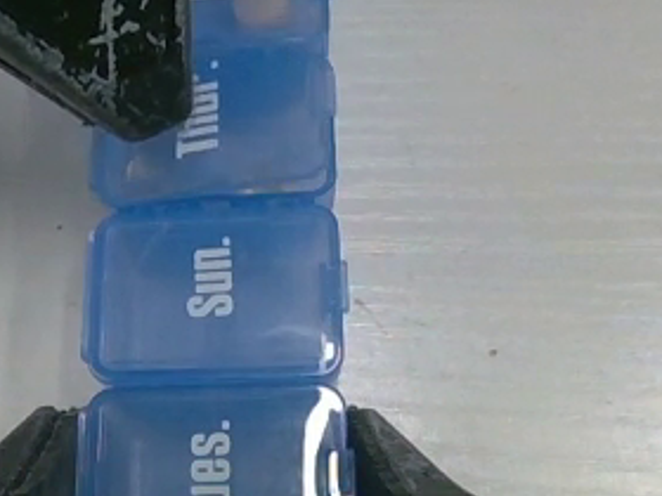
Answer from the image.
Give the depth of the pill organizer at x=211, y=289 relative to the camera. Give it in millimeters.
Around 139 mm.

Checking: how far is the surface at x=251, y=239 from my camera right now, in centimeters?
About 14.2 cm.

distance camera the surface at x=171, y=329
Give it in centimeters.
The surface at x=171, y=329 sits about 13.6 cm away.

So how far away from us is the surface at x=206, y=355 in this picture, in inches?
It's roughly 5.3 in from the lens.

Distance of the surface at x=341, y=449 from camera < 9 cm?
No

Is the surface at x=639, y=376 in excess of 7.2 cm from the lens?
Yes

